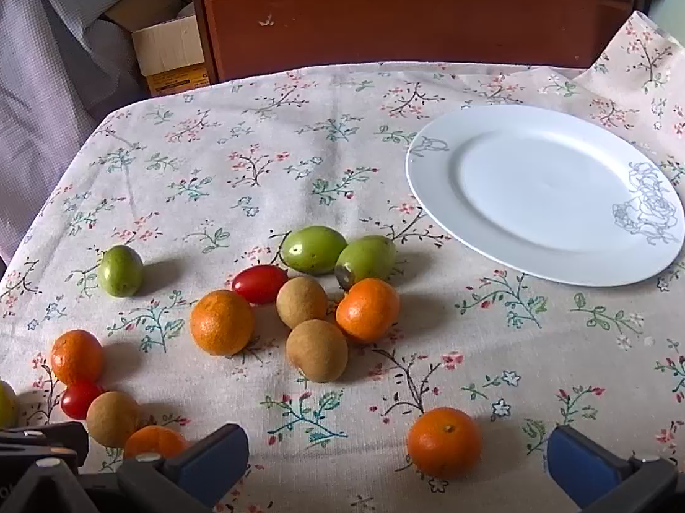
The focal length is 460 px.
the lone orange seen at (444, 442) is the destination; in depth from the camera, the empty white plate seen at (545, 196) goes closer
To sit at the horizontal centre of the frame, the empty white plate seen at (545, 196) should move left.
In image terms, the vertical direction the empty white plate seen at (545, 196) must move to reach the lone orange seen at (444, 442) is down.
